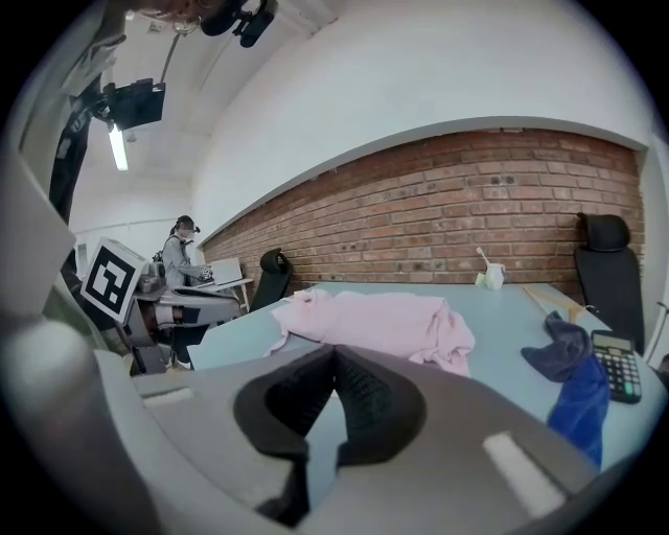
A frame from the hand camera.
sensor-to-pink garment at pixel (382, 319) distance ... 33 cm.
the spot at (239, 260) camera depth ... 174 cm.
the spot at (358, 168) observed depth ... 77 cm.
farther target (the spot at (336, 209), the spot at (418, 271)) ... The spot at (336, 209).
